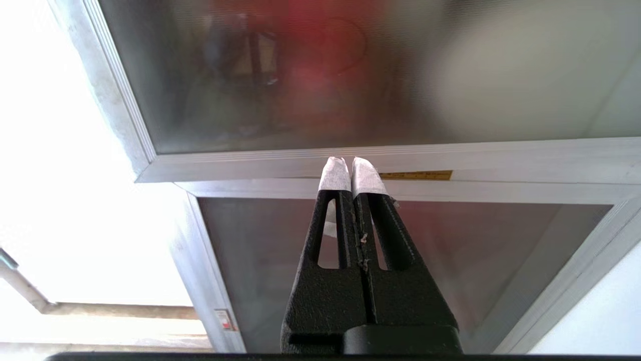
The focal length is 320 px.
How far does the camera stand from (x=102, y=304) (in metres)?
1.078

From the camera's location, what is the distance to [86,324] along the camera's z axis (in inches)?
43.46

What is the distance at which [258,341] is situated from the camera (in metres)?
0.769

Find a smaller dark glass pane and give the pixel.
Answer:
[475, 250]

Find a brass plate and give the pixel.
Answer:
[415,174]
